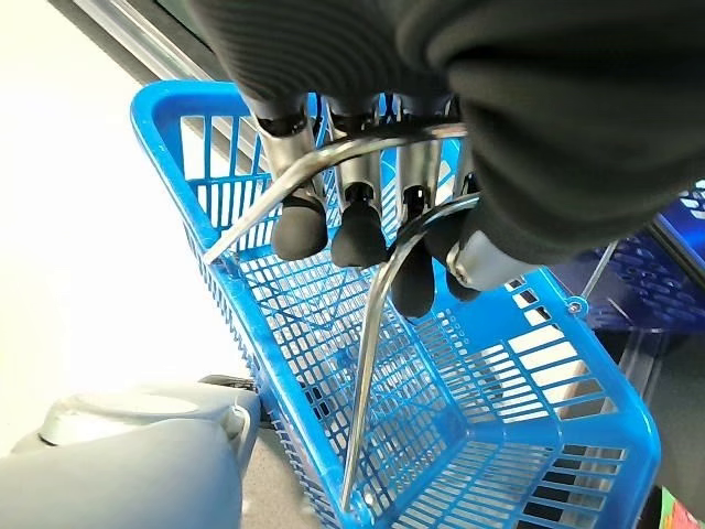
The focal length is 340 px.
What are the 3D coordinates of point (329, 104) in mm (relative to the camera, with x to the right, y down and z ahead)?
(-10, -57, 109)

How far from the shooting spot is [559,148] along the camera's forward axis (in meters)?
0.053

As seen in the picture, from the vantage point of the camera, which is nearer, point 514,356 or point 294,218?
point 294,218

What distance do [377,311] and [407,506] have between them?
1.139 feet

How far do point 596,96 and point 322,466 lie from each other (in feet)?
0.635

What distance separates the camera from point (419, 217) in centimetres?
11.8

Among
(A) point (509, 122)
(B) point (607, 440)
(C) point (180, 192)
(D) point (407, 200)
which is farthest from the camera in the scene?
(B) point (607, 440)

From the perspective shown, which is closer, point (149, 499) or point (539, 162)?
point (539, 162)

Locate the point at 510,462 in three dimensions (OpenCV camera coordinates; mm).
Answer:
(168, 199, 385)

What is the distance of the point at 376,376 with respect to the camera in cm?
44.0

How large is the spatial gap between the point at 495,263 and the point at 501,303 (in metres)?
0.343

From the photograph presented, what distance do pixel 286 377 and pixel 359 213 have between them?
11.7 cm

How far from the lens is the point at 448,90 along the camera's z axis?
96mm

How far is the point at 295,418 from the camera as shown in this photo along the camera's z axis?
0.630 feet

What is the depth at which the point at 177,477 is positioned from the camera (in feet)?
0.573

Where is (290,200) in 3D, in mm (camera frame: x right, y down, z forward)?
(-25, -30, 122)

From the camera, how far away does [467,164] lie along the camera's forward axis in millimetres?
124

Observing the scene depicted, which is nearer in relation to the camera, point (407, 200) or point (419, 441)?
point (407, 200)

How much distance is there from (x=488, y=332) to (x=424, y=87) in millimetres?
389

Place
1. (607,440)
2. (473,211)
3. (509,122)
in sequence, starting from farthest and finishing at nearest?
(607,440)
(473,211)
(509,122)

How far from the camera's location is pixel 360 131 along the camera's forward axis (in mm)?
107

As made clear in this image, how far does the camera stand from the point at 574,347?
1.127 feet

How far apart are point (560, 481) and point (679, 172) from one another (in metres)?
0.392
